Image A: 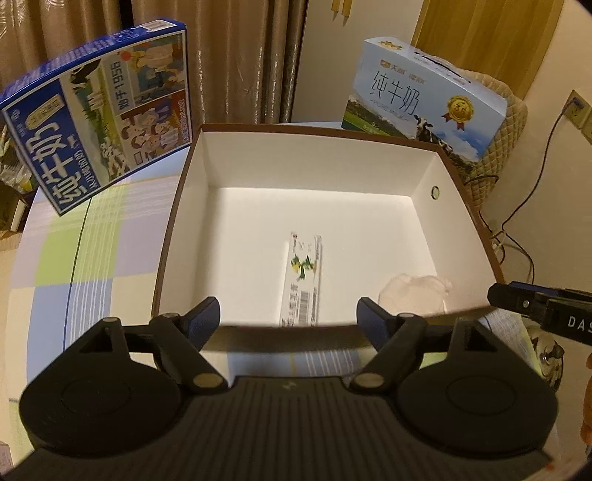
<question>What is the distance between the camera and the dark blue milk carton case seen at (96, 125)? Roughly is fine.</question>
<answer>295 mm</answer>
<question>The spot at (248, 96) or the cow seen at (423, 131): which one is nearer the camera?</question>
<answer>the cow seen at (423, 131)</answer>
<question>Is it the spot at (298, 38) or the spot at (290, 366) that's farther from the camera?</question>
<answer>the spot at (298, 38)</answer>
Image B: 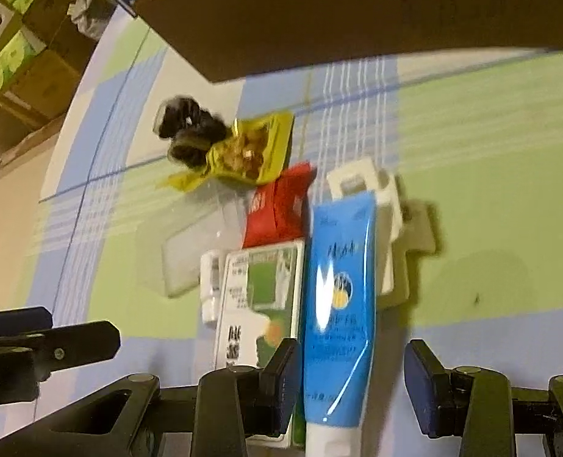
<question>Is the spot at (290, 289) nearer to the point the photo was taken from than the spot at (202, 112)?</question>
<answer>yes</answer>
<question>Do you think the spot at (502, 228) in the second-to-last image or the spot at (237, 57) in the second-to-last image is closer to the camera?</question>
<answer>the spot at (502, 228) in the second-to-last image</answer>
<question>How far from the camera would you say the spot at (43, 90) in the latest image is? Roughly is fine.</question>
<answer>1239 mm</answer>
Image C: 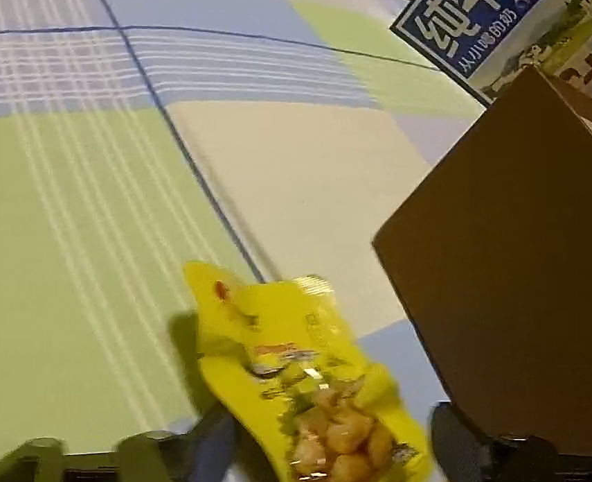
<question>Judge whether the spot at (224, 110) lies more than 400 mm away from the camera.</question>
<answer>no</answer>
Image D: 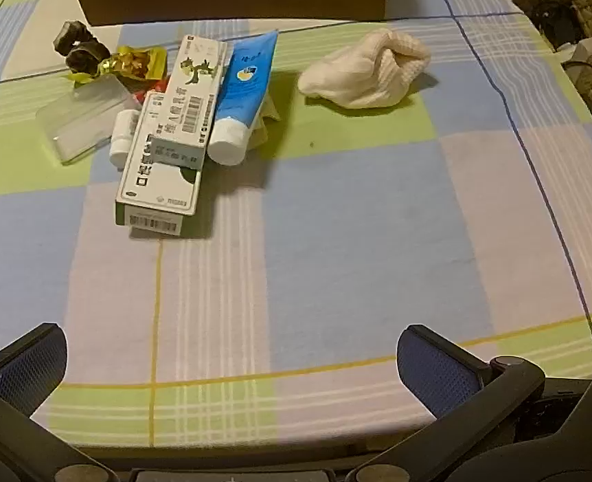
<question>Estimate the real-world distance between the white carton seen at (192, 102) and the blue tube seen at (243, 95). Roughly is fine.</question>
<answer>39 mm</answer>
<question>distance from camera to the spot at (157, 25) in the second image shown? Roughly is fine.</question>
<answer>359 mm</answer>
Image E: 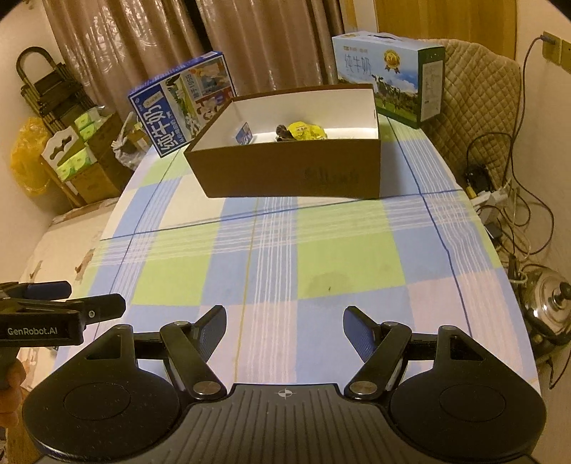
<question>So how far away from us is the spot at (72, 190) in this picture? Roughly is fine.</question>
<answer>1155 mm</answer>
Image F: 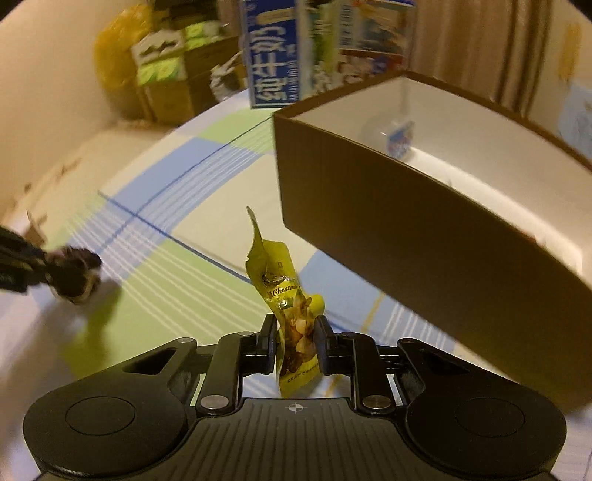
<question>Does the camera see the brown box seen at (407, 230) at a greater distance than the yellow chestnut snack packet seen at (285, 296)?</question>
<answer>yes</answer>
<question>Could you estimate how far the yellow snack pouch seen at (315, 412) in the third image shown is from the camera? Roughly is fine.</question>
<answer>140 mm</answer>
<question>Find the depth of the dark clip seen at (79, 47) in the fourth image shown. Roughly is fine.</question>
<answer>448 mm</answer>
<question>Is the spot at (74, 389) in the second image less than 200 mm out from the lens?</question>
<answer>no</answer>
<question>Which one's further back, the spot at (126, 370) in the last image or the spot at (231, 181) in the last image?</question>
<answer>the spot at (231, 181) in the last image</answer>
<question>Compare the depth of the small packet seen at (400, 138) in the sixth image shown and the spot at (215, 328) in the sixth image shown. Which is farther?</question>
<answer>the small packet seen at (400, 138) in the sixth image shown</answer>
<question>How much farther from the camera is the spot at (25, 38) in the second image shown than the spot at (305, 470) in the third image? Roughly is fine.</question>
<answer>907 mm</answer>
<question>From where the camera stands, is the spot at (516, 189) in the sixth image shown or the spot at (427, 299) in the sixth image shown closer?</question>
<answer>the spot at (427, 299) in the sixth image shown</answer>
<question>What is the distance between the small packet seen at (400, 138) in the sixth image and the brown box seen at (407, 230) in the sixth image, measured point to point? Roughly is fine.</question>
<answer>204 mm</answer>
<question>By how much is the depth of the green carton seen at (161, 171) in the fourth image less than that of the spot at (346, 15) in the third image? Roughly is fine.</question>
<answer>55 mm</answer>
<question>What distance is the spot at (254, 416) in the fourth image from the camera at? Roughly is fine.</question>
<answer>307 mm</answer>
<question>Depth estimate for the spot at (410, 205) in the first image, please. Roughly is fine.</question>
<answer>434 mm</answer>
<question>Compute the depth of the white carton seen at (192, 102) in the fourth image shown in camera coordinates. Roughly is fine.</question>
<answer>365 mm</answer>
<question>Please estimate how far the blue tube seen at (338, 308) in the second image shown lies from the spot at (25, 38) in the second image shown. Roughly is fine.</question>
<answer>1239 mm</answer>
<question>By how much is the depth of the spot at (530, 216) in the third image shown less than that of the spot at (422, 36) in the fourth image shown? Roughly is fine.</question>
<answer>301 mm</answer>
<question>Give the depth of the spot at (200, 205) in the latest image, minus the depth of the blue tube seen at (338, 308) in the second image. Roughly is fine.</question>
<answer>70 mm</answer>
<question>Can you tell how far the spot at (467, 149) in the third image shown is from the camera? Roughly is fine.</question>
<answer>205 mm</answer>
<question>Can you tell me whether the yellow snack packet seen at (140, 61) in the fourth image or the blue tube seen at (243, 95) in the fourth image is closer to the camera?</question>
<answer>the blue tube</answer>
